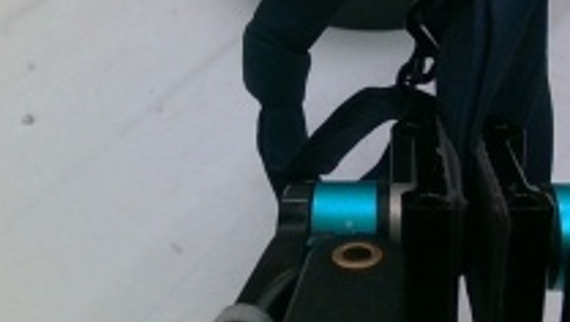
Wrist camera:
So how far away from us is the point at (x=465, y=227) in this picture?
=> 9.1 centimeters.
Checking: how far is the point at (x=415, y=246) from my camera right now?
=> 8.1 centimeters.
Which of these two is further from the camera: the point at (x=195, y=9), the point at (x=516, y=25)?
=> The point at (x=195, y=9).
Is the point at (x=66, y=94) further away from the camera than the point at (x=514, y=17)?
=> Yes.
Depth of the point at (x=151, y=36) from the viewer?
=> 30.4 centimeters.
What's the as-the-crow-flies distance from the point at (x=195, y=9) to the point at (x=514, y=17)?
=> 23.4 centimeters.
